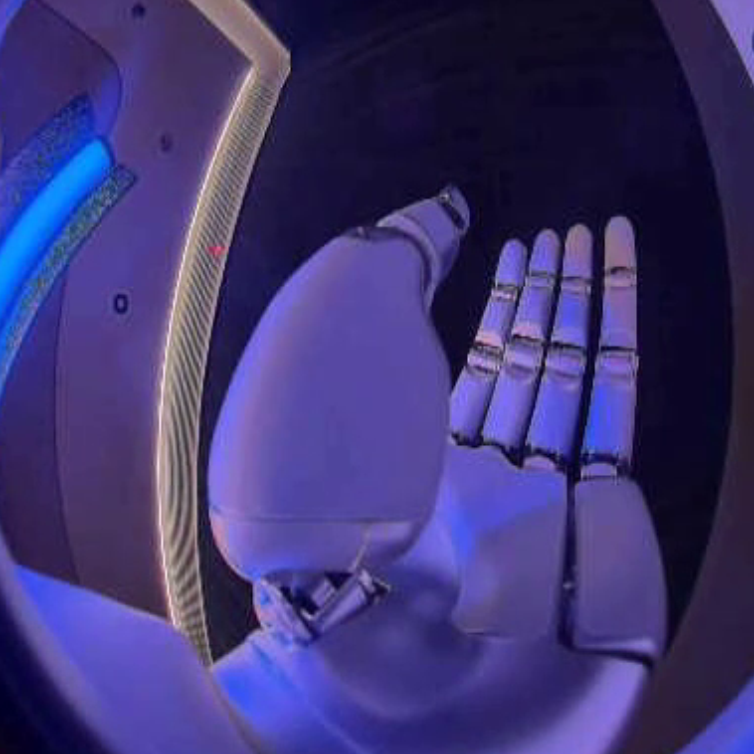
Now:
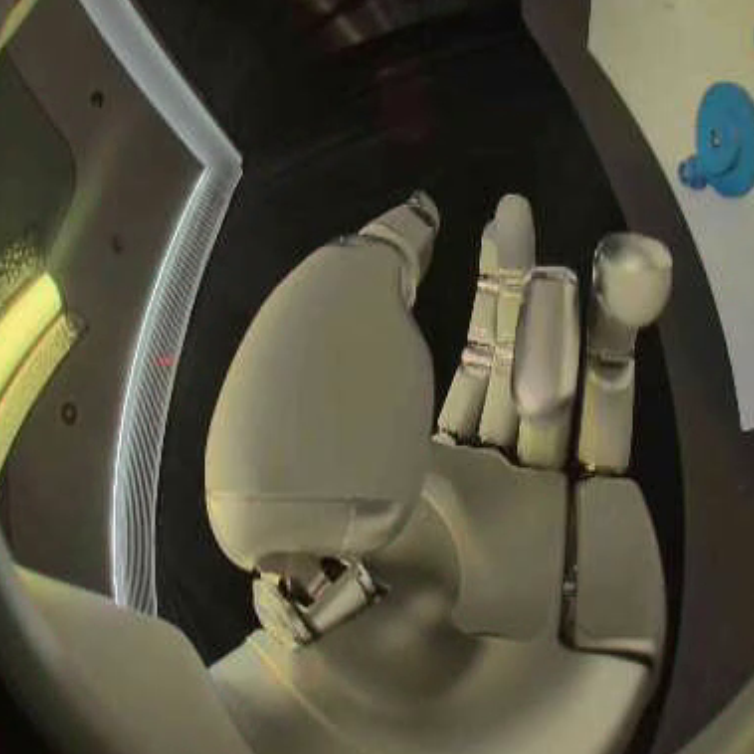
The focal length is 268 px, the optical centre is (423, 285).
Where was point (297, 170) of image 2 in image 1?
[346, 62]
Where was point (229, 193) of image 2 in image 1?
[278, 89]
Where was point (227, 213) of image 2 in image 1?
[276, 109]
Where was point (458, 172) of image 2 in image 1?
[517, 62]
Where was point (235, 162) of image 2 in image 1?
[283, 58]
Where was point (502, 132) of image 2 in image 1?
[565, 27]
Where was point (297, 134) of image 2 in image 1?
[345, 29]
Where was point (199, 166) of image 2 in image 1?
[247, 63]
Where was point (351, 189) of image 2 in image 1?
[403, 78]
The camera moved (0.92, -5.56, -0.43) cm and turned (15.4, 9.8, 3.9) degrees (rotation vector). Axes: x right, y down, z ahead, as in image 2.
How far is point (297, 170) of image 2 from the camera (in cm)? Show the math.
In image 1: (346, 62)
Lens distortion: too large to triangulate
Depth by eye ≈ 115.8 cm
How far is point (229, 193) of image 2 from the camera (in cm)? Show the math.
In image 1: (278, 89)
Lens distortion: too large to triangulate
Depth by eye ≈ 132.1 cm
